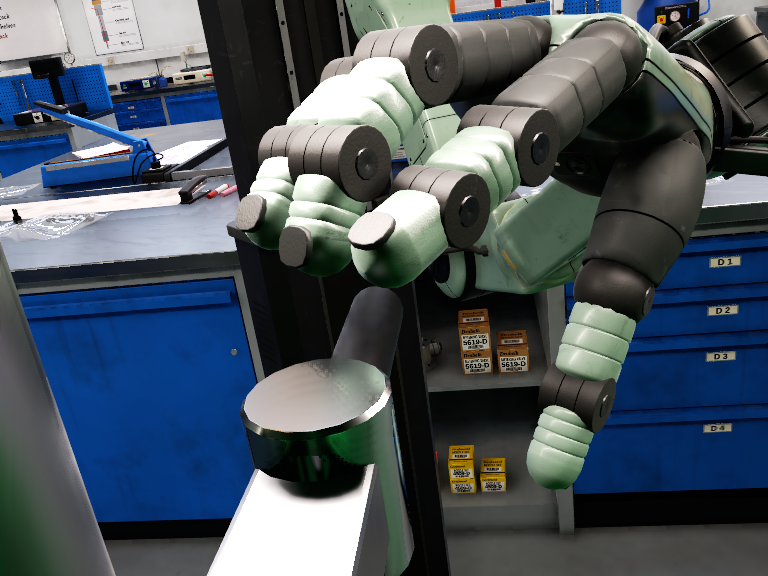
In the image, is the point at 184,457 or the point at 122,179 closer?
the point at 184,457

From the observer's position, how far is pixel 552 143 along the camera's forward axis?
189 mm

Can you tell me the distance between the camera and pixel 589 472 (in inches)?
73.70

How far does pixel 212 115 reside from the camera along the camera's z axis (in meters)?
7.10

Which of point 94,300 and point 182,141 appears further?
point 182,141

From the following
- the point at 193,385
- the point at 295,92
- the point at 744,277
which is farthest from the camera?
the point at 193,385

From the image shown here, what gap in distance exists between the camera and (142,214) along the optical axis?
2.19m

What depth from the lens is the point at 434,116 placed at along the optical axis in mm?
695

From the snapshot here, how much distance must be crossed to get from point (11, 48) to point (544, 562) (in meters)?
8.09

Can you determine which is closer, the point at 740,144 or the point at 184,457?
the point at 740,144

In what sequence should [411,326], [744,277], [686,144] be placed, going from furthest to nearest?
[744,277]
[411,326]
[686,144]

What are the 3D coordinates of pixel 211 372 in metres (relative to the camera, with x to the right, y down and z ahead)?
(-0.451, 0.221, 1.883)

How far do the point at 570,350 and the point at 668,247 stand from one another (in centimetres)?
5.0

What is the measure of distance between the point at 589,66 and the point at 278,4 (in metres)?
0.77

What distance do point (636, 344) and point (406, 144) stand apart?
1.15m

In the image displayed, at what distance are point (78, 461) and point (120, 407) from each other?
24.4 centimetres

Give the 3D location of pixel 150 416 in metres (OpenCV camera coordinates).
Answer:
(-0.636, 0.350, 1.960)

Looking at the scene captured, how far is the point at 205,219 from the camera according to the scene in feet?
6.65

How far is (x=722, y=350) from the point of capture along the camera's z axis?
1.70 meters

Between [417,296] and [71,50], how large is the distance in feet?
22.33

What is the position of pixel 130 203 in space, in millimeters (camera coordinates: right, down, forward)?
(-829, -276, 2353)

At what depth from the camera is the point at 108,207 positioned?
7.681 ft

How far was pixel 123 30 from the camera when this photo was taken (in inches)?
298.02
